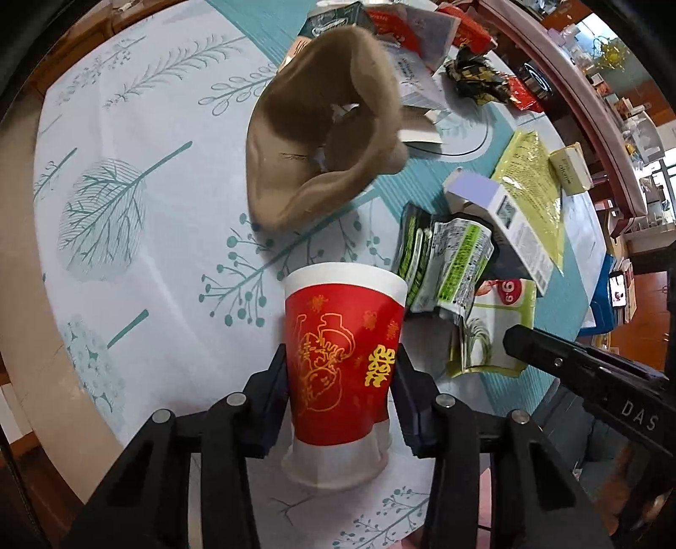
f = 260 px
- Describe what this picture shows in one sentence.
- A black gripper is around a red and white cup above a table with a leaf-patterned cover, a brown open-topped object and an assortment of packets and boxes.
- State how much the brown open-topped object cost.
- Can't tell from the photo.
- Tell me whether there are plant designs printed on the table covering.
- Yes, there are.
- Looking at this photo, what's the depth of the red paper cup at pixel (338, 362)? In cm, please. Answer in JSON.
- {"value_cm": 8.5}
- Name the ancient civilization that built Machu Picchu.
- The Inca civilization built Machu Picchu.
